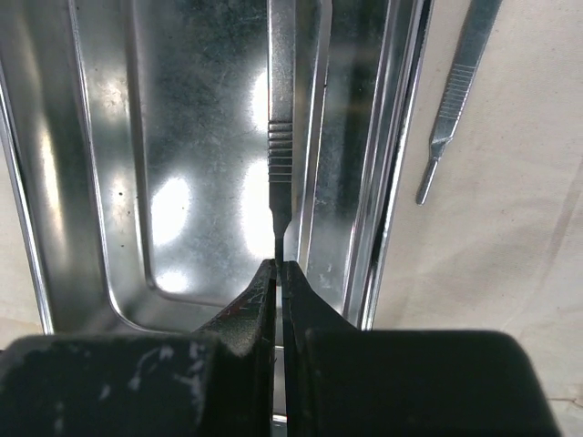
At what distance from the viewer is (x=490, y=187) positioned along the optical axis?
17.1 centimetres

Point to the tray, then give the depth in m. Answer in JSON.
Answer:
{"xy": [392, 182], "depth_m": 0.134}

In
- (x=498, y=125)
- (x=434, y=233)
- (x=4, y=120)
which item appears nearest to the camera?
(x=4, y=120)

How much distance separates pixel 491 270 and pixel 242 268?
5.26 inches

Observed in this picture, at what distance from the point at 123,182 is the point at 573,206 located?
0.227m

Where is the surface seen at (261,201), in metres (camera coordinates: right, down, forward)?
(-0.015, -0.010, 0.186)

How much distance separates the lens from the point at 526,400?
1.21 inches

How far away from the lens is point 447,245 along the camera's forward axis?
0.603 ft

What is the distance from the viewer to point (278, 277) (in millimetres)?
126

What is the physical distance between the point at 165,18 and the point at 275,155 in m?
0.090

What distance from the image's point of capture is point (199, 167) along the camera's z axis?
18.3cm

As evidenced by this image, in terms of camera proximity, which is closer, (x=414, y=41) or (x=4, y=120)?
(x=414, y=41)

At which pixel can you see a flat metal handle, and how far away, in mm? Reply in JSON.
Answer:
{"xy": [281, 137], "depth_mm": 127}

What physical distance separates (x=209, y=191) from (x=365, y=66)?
0.320 feet

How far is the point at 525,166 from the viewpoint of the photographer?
0.165 metres

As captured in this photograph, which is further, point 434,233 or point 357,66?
point 434,233

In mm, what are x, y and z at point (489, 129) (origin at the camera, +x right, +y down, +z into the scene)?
(91, -42, 162)

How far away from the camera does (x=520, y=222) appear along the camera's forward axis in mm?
175

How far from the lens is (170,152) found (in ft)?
0.597
